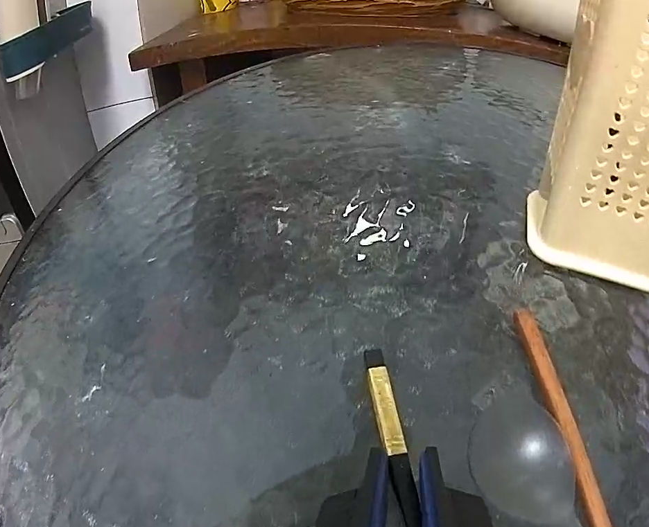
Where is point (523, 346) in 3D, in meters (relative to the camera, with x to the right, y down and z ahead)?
(0.078, 0.031, 0.151)

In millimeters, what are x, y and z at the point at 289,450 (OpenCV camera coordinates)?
(-13, 60, 129)

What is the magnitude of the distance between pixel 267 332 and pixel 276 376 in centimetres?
2.1

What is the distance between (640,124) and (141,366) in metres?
0.218

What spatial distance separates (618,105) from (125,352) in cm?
21.8

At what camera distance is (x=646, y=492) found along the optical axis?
0.328ft

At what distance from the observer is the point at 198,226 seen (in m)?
0.223

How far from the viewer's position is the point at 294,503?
0.116 m

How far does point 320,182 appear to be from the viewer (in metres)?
0.243

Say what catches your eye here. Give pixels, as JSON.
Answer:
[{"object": "gold band", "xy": [384, 404]}]

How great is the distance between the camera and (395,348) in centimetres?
15.6

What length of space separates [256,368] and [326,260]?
6.2 centimetres

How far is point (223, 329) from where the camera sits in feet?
0.555

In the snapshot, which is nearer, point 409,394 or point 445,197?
point 409,394

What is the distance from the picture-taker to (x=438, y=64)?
1.402ft

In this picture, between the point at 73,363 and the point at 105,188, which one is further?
the point at 105,188

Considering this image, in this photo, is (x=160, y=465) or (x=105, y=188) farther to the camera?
(x=105, y=188)

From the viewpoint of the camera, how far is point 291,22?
614 millimetres
